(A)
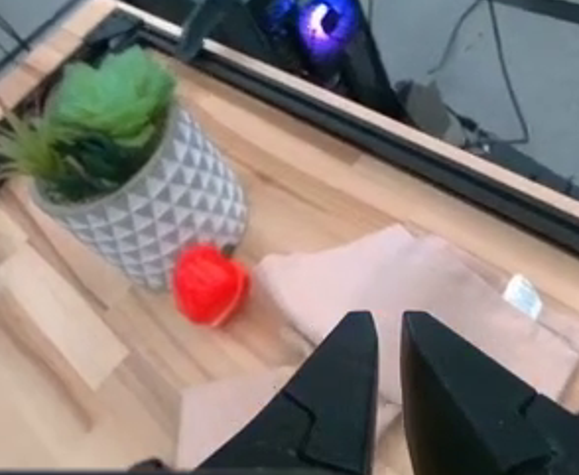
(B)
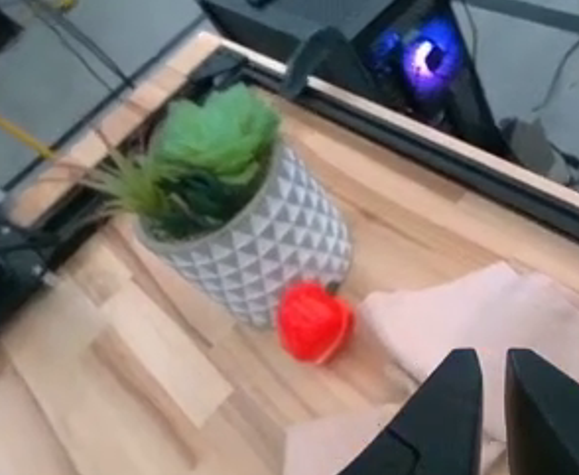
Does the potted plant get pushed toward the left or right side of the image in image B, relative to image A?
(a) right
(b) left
(a) right
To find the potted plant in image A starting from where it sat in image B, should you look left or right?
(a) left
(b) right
(a) left
